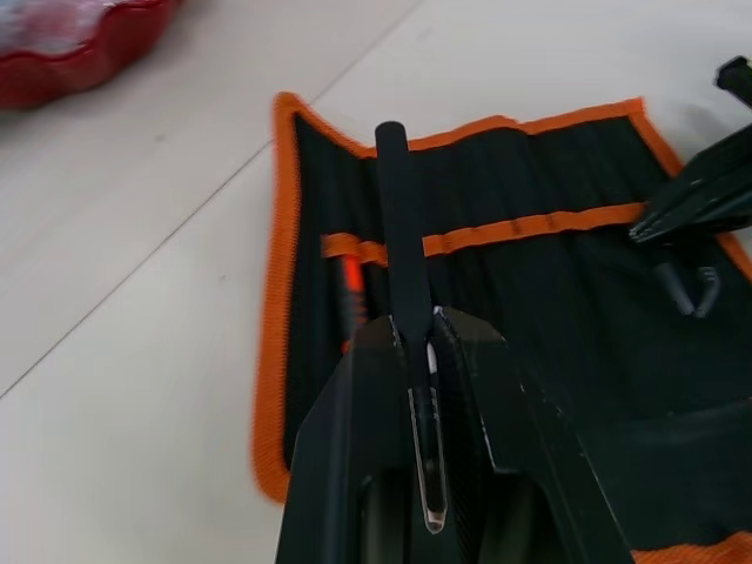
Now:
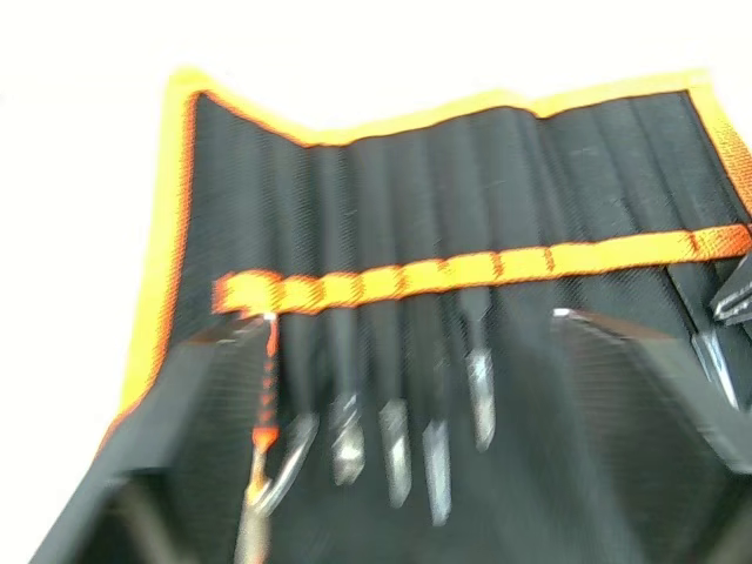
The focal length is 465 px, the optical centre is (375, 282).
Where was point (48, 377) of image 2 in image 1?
[166, 215]
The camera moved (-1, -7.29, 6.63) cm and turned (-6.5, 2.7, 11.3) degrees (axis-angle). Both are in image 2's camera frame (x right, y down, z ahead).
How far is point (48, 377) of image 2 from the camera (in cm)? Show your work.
Match in image 1: (166, 215)
Lens distortion: small
Corrected for the turn = (166, 215) rotated by (6.5, -2.7, -11.3) degrees = (120, 205)
Disparity in y = 205 - 377 = -172 px
Pixels from centre = 205 - 282 = -77 px
Depth = (focal length · move down - pixels from centre · move ahead) / disparity = (465 · (-7.29) - (-77) · 6.63) / (-172) = (-3389.85 - (-510.51)) / (-172) = -2879.34 / (-172) = 16.7 cm
